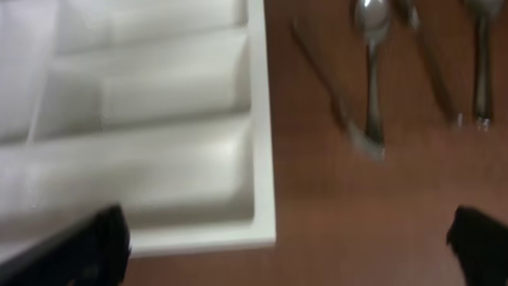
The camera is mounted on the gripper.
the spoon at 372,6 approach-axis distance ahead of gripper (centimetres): 33.1
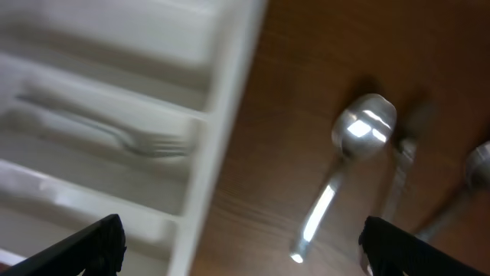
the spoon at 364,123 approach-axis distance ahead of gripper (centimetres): 14.5
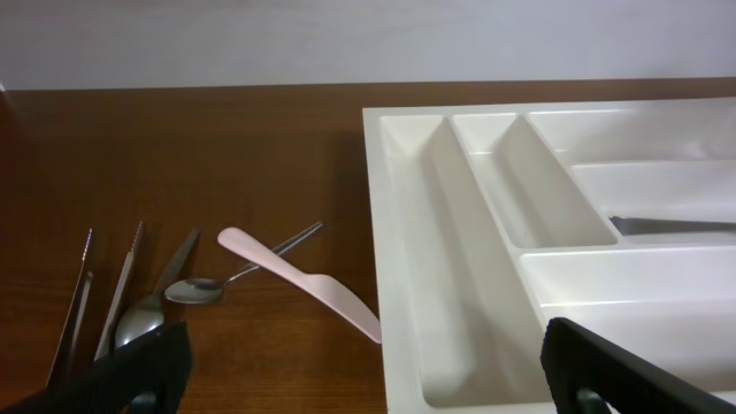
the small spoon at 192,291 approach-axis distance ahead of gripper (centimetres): 15.2
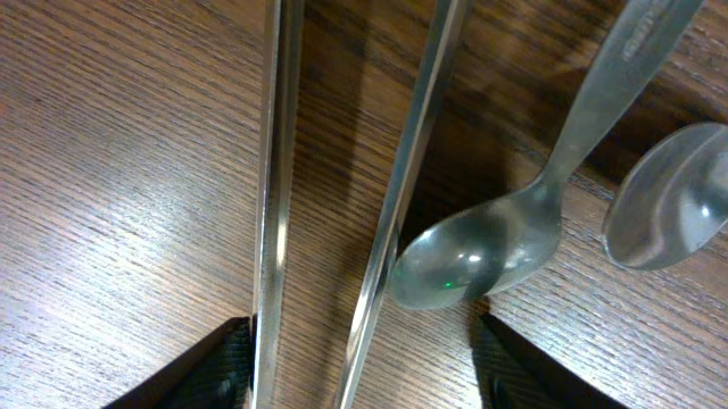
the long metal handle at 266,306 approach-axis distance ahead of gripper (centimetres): 0.9
